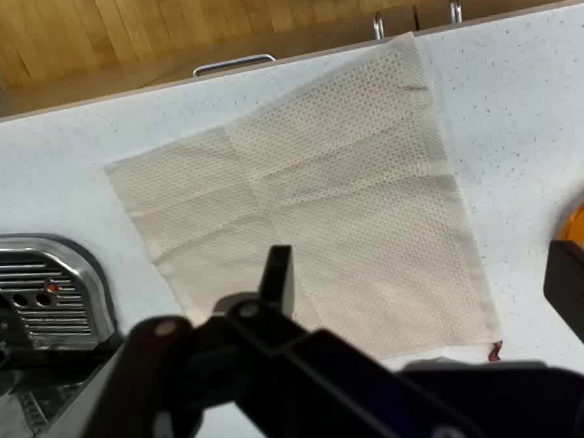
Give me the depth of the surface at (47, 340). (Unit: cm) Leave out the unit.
60.7
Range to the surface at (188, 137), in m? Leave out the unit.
0.479
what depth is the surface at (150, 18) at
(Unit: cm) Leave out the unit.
130.0
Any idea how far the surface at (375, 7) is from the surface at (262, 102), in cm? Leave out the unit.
86.0
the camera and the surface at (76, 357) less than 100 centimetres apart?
Yep.
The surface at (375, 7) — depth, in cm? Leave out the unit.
115.7
